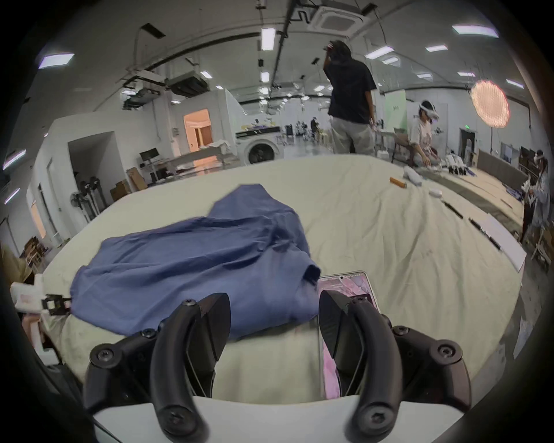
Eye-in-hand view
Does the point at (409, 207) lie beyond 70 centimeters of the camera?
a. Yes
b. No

b

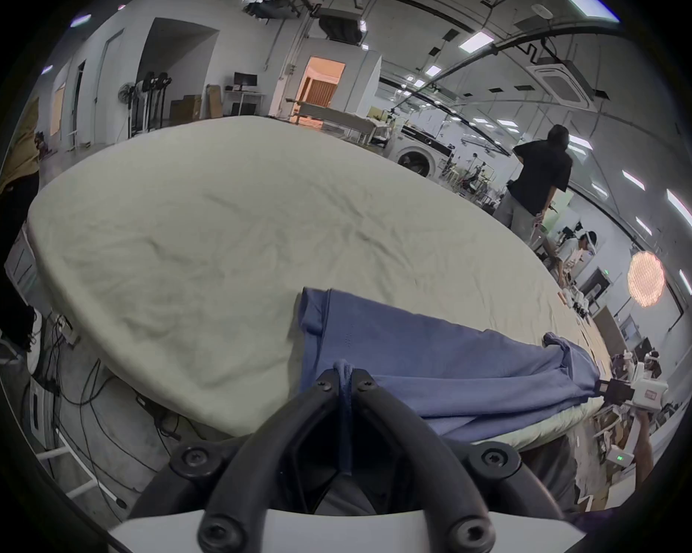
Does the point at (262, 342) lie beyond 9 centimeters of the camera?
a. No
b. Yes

b

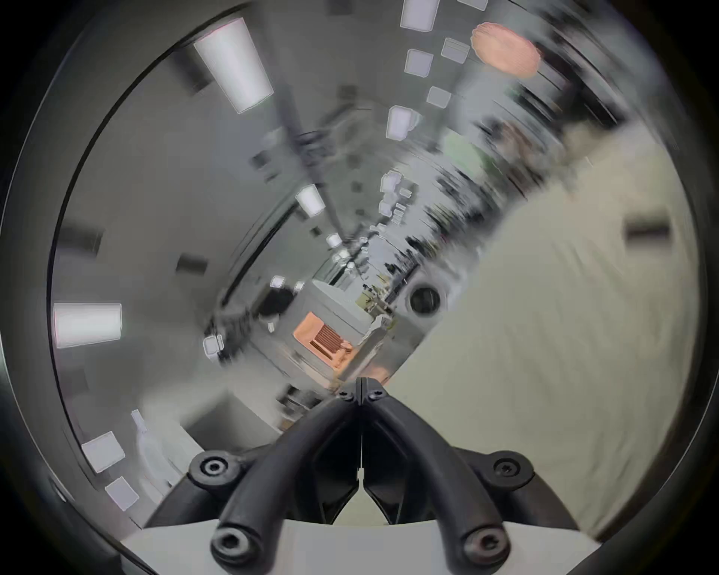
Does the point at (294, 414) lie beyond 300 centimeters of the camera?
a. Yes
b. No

a

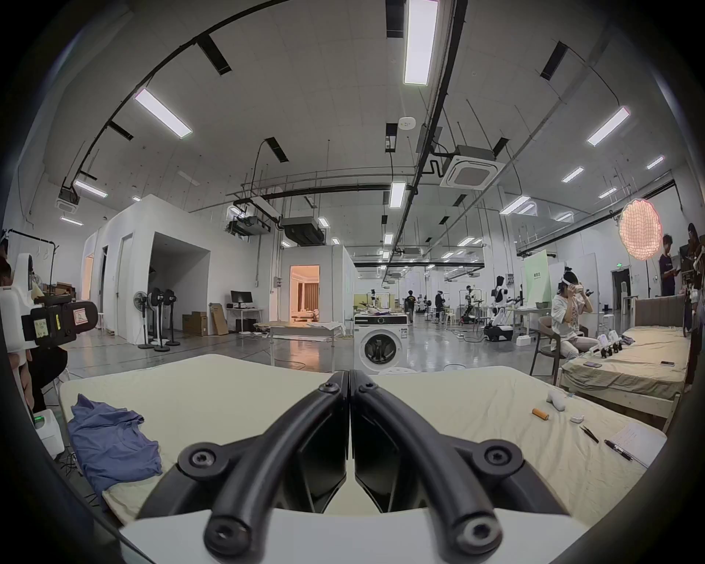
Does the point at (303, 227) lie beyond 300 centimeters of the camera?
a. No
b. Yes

b

